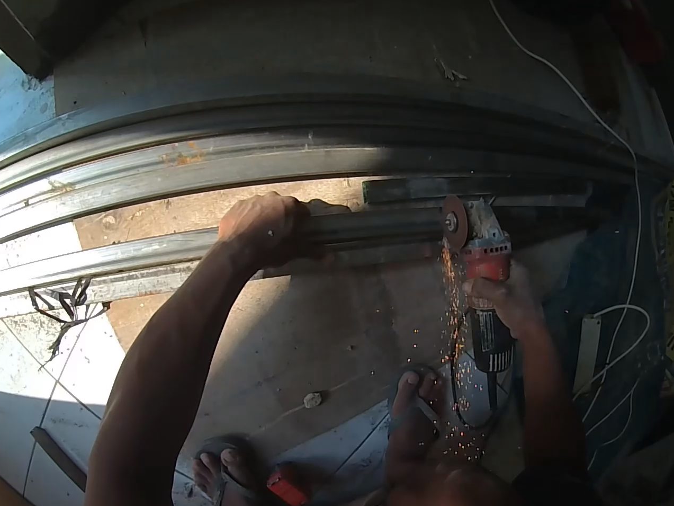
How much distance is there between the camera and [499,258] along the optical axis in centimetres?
39.7

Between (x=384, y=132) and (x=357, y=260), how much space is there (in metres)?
0.199

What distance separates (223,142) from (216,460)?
46.3 cm

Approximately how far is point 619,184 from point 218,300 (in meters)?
1.120

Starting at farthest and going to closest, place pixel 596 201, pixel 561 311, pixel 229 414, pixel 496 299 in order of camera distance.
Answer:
pixel 596 201 → pixel 561 311 → pixel 229 414 → pixel 496 299

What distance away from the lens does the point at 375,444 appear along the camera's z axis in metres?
0.527

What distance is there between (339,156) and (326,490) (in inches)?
22.93

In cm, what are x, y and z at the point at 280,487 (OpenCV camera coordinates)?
(-9.8, 36.1, 40.7)

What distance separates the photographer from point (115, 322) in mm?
382

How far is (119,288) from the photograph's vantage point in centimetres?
35.4

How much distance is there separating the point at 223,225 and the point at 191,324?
0.142m

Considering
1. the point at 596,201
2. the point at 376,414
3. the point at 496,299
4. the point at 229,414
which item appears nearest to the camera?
the point at 496,299

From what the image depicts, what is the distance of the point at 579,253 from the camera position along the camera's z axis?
2.063ft

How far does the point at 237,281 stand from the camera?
0.304m

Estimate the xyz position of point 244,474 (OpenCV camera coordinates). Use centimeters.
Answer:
(-15.3, 33.6, 40.4)

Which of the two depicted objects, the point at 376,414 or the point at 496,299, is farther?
the point at 376,414

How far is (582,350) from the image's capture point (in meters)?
0.661

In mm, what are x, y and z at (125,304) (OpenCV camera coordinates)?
(-302, 65, 387)

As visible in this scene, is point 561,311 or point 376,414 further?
point 561,311

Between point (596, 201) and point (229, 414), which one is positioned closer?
point (229, 414)

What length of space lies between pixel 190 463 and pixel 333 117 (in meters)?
0.591

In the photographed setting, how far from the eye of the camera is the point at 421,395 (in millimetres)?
510

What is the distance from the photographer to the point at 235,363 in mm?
441
